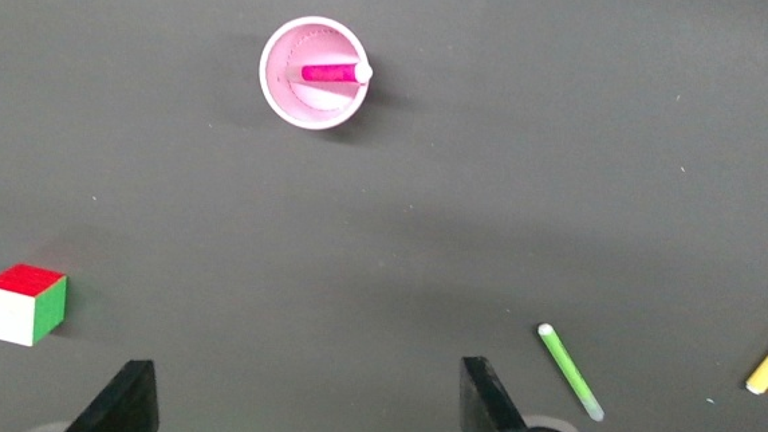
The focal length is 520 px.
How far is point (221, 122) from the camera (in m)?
0.538
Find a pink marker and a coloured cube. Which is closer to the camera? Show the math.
Pink marker: pixel (335, 74), depth ≈ 43.5 cm
Coloured cube: pixel (23, 303), depth ≈ 54.3 cm
Compare the depths: 43.5 < 54.3
Answer: pink marker
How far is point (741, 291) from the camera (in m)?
0.540
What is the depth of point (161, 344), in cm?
61.0
